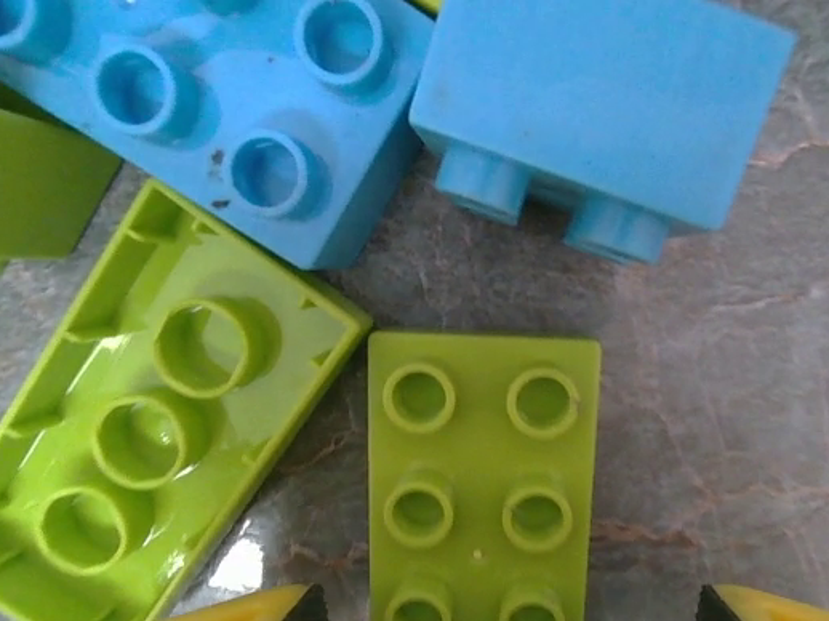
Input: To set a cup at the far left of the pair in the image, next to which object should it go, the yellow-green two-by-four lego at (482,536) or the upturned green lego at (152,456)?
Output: the upturned green lego
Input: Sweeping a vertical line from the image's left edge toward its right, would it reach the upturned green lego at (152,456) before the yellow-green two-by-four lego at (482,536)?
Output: yes
